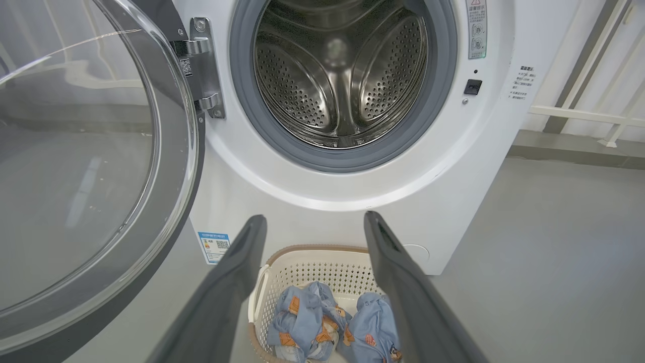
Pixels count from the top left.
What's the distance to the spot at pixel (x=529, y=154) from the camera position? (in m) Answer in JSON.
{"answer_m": 1.230}
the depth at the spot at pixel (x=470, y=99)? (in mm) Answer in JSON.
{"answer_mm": 374}
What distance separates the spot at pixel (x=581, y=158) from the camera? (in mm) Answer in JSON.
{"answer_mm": 1211}
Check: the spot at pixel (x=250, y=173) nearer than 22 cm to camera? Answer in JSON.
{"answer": false}
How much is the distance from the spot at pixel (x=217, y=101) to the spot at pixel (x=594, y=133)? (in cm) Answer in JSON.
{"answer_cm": 190.4}
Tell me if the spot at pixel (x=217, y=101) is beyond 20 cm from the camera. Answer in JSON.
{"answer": true}
